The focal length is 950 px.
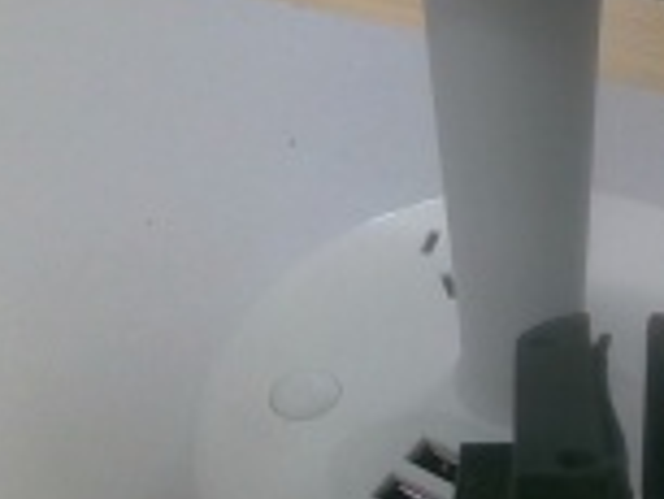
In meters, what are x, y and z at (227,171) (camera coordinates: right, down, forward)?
(-0.027, -0.021, 0.281)

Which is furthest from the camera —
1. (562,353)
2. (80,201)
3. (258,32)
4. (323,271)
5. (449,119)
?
(258,32)

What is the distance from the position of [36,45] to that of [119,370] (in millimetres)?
173

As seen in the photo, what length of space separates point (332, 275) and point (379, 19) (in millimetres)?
218

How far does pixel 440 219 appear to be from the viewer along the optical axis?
0.199 metres

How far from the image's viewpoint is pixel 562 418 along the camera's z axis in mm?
81

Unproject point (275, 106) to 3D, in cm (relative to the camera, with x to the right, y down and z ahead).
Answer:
(-1.5, -4.3, 30.6)

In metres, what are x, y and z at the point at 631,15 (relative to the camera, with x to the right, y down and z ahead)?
(0.117, -0.093, 0.365)

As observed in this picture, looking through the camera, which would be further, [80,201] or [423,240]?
[80,201]

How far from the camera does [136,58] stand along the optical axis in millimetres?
341

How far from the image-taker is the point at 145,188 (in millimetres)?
280

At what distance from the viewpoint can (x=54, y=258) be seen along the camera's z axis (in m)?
0.261

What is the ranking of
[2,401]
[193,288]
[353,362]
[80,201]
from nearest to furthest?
[353,362], [2,401], [193,288], [80,201]

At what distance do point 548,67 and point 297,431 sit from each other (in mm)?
77

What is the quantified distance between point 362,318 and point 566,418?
3.90 inches

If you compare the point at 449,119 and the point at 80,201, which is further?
the point at 80,201

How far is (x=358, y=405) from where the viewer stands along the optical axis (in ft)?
0.533

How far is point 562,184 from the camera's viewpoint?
126 mm

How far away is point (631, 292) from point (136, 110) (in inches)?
7.40

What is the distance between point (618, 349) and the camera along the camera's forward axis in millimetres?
162

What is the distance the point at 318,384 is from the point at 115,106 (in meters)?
0.177

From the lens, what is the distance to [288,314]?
7.24 inches
